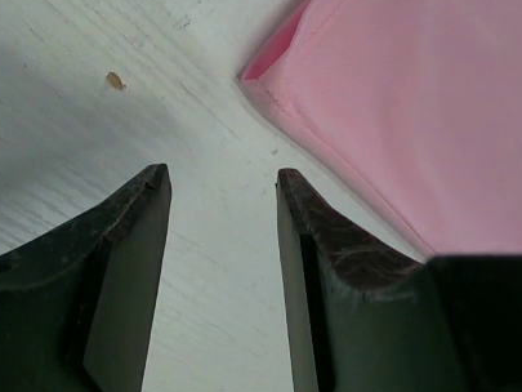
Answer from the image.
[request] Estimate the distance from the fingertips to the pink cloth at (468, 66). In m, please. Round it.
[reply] about 0.16 metres
